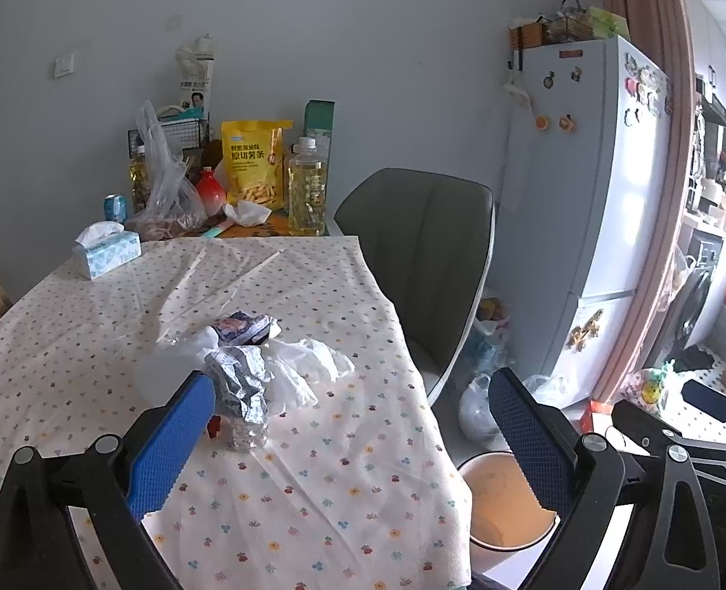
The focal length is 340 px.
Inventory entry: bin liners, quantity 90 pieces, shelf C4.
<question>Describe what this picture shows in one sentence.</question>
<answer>A robot gripper with blue pads reaches toward a table covered in a patterned cloth and littered with crumpled wrappers and bags, with a grey chair, a bin and a fridge nearby.</answer>
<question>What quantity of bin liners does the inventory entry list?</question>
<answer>90 pieces</answer>
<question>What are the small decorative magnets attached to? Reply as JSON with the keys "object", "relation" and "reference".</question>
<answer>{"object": "magnets", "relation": "on", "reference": "refrigerator"}</answer>
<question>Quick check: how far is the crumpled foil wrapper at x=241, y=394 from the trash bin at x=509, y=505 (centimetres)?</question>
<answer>about 73.6 centimeters</answer>
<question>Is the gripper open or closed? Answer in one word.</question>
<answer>Open</answer>
